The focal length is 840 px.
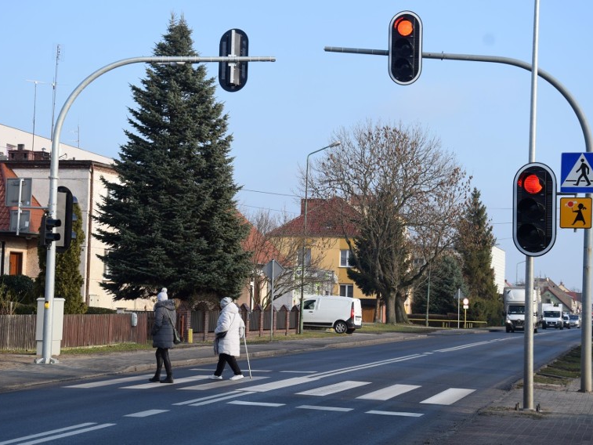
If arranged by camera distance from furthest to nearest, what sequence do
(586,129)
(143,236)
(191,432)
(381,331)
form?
1. (381,331)
2. (143,236)
3. (586,129)
4. (191,432)

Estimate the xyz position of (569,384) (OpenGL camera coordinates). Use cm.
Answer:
(582, -344, -1784)

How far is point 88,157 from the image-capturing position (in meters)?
70.9

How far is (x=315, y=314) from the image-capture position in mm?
44458

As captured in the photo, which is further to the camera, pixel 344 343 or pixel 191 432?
pixel 344 343

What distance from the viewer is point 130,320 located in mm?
26625

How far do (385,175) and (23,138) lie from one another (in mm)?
37198

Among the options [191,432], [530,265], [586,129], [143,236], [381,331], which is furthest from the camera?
[381,331]

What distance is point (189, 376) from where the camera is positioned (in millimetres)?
18214

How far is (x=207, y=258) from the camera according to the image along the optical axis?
30.9m

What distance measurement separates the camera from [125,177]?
1242 inches

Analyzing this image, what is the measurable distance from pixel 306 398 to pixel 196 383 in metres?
3.13

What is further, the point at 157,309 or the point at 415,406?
the point at 157,309

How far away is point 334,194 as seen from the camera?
51.9m

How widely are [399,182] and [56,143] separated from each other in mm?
33825

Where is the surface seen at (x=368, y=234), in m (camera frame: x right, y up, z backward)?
(4.57, -0.77, -53.37)

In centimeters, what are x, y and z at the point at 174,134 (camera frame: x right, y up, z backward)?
(-460, 332, -3179)

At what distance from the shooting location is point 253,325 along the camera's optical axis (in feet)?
117

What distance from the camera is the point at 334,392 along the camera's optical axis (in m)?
15.4

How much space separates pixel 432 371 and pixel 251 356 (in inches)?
252

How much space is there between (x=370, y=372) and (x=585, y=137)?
7.81 meters

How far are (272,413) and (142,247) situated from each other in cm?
1932

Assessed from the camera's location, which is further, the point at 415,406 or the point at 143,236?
the point at 143,236
